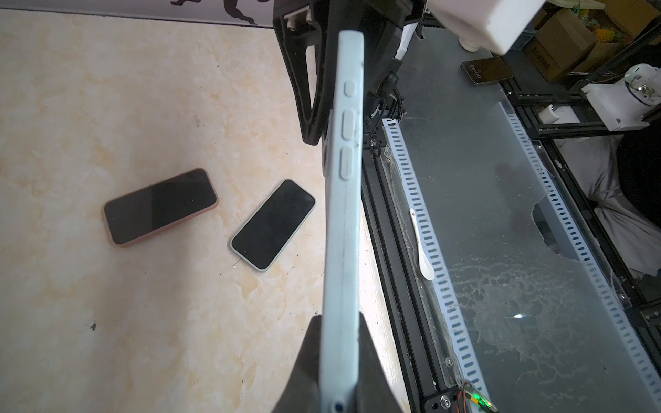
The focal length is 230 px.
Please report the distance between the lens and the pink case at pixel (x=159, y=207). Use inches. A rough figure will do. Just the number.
14
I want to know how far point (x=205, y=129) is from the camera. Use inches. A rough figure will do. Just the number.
17
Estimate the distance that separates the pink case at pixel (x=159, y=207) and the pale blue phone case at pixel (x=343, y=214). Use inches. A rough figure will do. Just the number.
16
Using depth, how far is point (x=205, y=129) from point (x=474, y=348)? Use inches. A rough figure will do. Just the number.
24
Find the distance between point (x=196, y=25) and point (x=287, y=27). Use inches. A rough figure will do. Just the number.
21
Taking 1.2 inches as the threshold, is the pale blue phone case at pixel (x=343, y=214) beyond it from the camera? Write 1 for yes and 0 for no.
1
